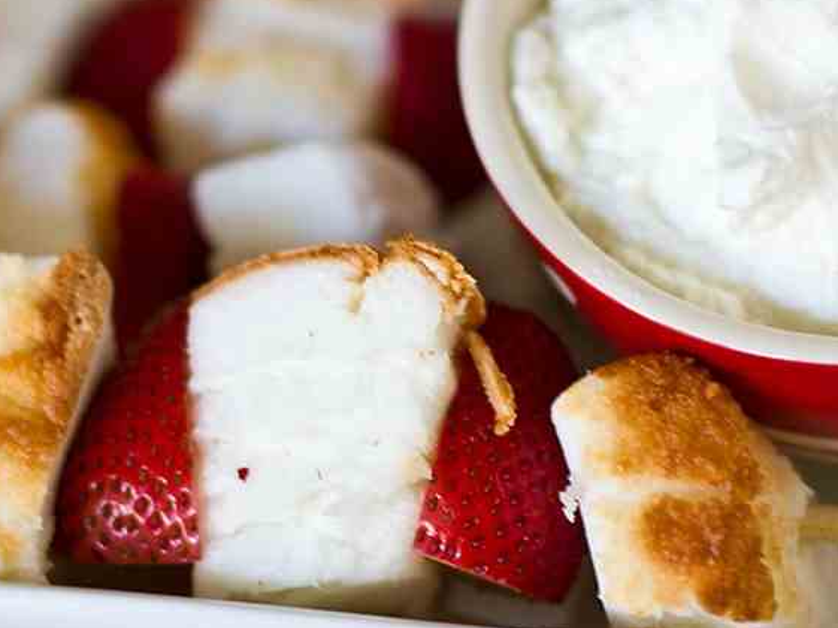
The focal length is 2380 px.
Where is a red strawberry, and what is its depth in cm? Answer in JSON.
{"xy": [507, 471], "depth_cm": 26.5}
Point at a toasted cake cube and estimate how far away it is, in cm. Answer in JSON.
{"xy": [323, 420], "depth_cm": 26.5}
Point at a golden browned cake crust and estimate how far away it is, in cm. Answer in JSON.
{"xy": [2, 425], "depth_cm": 26.6}
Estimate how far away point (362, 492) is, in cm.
26.4
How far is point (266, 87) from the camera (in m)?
0.324
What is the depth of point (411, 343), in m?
0.266
